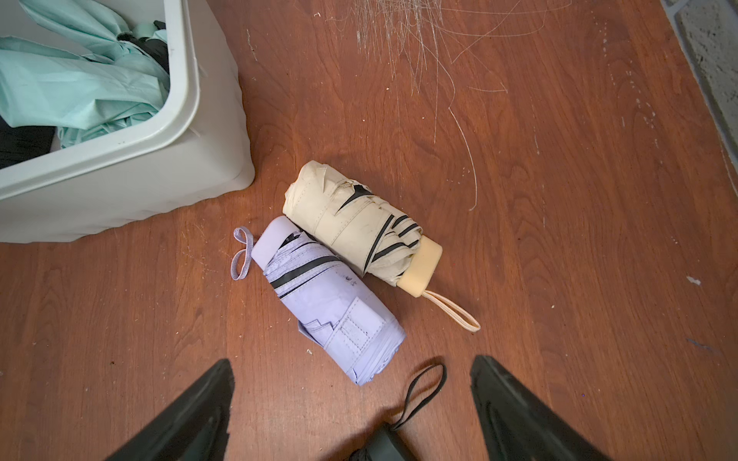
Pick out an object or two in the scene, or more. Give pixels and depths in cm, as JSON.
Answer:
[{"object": "lilac umbrella", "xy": [331, 299], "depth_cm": 22.2}, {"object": "cream umbrella", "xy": [356, 223], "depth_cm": 23.3}]

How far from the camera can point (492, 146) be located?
28.3cm

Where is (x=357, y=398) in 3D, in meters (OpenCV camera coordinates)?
(-0.001, 0.152, 0.246)

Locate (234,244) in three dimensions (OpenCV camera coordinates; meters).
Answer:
(-0.138, 0.017, 0.288)

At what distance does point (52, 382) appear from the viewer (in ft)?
0.914

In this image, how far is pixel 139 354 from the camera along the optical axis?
0.902 feet

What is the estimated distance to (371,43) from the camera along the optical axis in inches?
12.83

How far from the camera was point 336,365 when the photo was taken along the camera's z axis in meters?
0.254

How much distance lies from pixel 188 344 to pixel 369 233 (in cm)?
22.1

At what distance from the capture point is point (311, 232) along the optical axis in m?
0.253

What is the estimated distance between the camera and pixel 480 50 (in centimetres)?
31.0

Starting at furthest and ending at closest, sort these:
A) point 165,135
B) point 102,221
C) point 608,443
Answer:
point 102,221, point 608,443, point 165,135

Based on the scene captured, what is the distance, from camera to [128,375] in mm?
272

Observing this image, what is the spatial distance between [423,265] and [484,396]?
0.483 feet

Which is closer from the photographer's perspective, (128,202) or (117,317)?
(128,202)

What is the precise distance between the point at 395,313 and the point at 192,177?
221 mm

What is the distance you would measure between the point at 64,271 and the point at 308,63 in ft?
1.222

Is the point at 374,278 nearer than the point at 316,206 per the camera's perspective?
No
